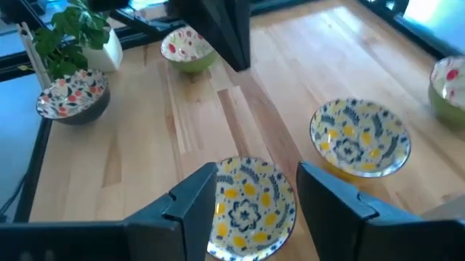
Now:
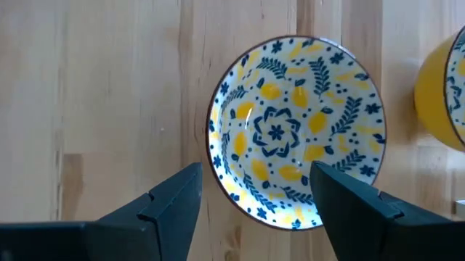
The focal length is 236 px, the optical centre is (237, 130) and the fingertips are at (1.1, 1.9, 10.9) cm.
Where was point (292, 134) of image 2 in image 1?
[255, 213]
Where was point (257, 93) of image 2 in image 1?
[223, 196]
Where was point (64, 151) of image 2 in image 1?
out of view
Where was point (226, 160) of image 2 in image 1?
[213, 239]
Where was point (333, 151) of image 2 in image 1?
[279, 212]
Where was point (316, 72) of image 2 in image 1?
[247, 172]
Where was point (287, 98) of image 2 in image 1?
[243, 193]
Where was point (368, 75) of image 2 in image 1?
[274, 162]
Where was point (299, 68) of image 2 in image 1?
[237, 175]
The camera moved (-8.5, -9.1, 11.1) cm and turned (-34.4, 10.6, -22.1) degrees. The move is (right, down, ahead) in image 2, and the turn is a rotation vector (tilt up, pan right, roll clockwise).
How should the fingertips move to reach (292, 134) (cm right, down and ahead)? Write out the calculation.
In image 1: (255, 213)
Lens distortion: small
With the camera's turn undone = (255, 213) rotated by (34.4, -10.6, 22.1) degrees = (207, 62)
Shift in x = 207 - 292 = -85 px
Pixels from centre = 207 - 237 = -30 px
Depth = (focal length * move right - pixels from centre * move ahead) / shift = (236 * (-8.5) - (-30) * 11.1) / (-85) = (-2006 - (-333)) / (-85) = -1673 / (-85) = 19.7 cm
Right of the camera = (x - centre x) * depth / focal length = (292 - 237) * 19.7 / 236 = 4.6 cm
Down from the camera = (y - centre y) * depth / focal length = (134 - 130) * 19.7 / 236 = 0.3 cm
Offset = (right, down, depth) - fingertips = (4.6, 0.3, 19.7) - (1.1, 1.9, 10.9) = (3.5, -1.6, 8.8) cm
If I closed now, would that point be between the fingertips? no
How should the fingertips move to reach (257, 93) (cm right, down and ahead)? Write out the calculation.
In image 1: (223, 196)
Lens distortion: small
With the camera's turn undone = (223, 196) rotated by (34.4, -10.6, 22.1) degrees = (180, 33)
Shift in x = 180 - 257 = -77 px
Pixels from centre = 180 - 237 = -57 px
Depth = (focal length * move right - pixels from centre * move ahead) / shift = (236 * (-8.5) - (-57) * 11.1) / (-77) = (-2006 - (-632.7)) / (-77) = -1373.3 / (-77) = 17.8 cm
Right of the camera = (x - centre x) * depth / focal length = (257 - 237) * 17.8 / 236 = 1.5 cm
Down from the camera = (y - centre y) * depth / focal length = (93 - 130) * 17.8 / 236 = -2.8 cm
Offset = (right, down, depth) - fingertips = (1.5, -2.8, 17.8) - (1.1, 1.9, 10.9) = (0.4, -4.7, 6.9) cm
If I closed now, would that point be between the fingertips? no
